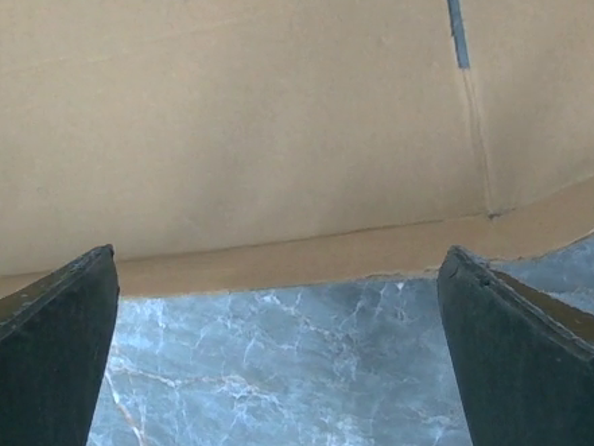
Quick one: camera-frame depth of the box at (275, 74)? About 25.1 cm.
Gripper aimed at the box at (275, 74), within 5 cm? yep
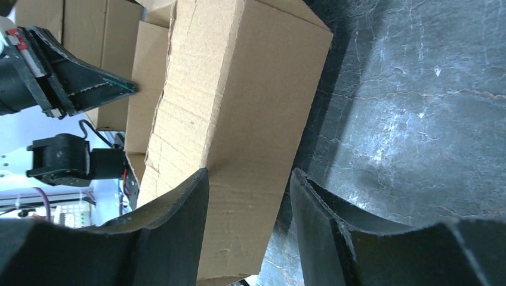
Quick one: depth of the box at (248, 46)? About 13.7 cm.
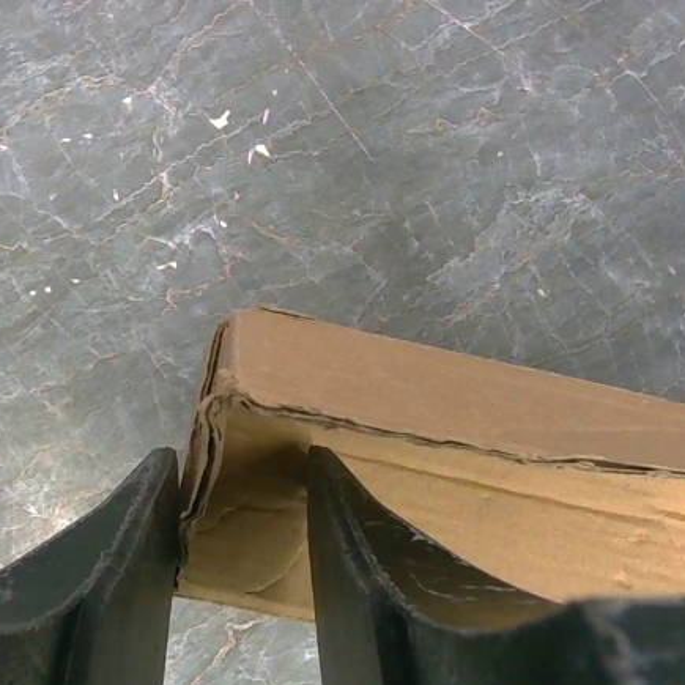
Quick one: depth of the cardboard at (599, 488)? About 16.4 cm.
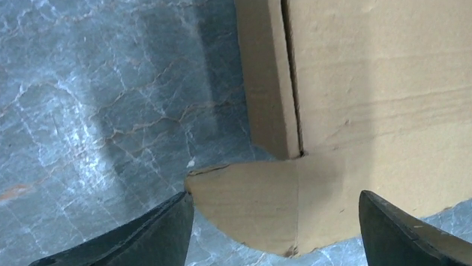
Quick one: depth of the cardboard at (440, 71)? About 16.3 cm.
